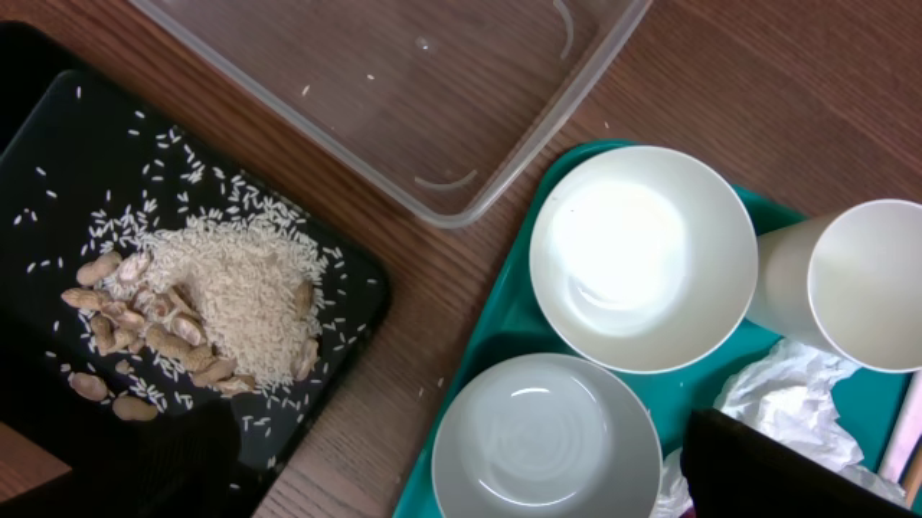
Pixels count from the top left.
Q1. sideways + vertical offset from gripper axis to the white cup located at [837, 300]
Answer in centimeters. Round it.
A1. 21 centimeters to the right; 6 centimeters down

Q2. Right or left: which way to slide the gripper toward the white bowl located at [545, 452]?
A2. Right

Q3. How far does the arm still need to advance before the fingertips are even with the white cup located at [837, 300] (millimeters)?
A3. ~150 millimeters

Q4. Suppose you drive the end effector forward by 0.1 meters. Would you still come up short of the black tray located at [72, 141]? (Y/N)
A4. Y

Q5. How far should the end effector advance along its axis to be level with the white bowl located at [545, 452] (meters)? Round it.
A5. ~0.13 meters

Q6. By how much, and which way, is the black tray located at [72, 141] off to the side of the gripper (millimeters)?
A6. 244 millimeters to the left

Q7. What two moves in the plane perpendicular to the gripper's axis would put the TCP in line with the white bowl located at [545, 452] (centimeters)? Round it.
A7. 5 centimeters to the right; 16 centimeters down

